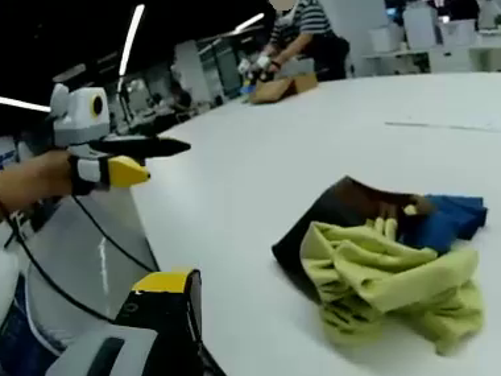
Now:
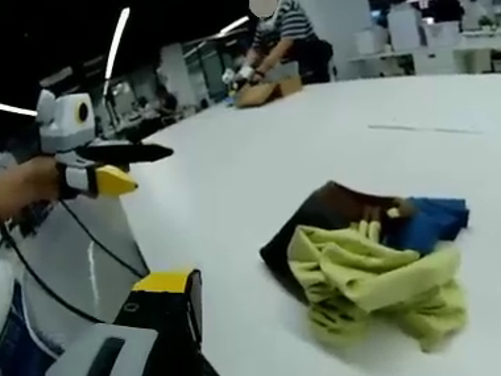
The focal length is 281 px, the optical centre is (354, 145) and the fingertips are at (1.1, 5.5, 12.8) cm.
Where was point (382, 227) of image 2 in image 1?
[399, 225]
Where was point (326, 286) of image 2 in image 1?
[340, 285]
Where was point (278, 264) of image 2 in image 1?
[291, 262]
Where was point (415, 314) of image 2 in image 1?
[432, 316]
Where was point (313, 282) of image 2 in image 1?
[326, 281]
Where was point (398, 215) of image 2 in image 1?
[415, 213]
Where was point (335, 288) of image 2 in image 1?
[349, 287]
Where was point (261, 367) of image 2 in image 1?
[269, 367]
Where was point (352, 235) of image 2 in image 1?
[368, 232]
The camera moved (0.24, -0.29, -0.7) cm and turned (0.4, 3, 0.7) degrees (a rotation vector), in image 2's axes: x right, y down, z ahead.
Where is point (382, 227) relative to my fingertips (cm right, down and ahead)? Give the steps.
Same point in image 1: (399, 225)
Lens distortion: small
Corrected for the turn = (399, 225) rotated by (-0.4, -3, -0.7) degrees = (385, 226)
Disparity in x = 385 − 382 = 3 px, too small to triangulate
Depth ≈ 24.5 cm
Right of the camera ≈ 2.6 cm
Down from the camera ≈ 7.4 cm
Offset = (right, down, depth) − fingertips = (2.6, 7.4, 24.5) − (1.1, 5.5, 12.8) = (1.5, 1.9, 11.7) cm
Would the fingertips close on that exact spot? no
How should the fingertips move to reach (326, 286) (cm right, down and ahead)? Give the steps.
Same point in image 1: (340, 285)
Lens distortion: too large to triangulate
Depth ≈ 19.5 cm
Right of the camera ≈ -2.1 cm
Down from the camera ≈ 10.8 cm
Offset = (right, down, depth) − fingertips = (-2.1, 10.8, 19.5) − (1.1, 5.5, 12.8) = (-3.2, 5.3, 6.7) cm
Would the fingertips close on that exact spot? no
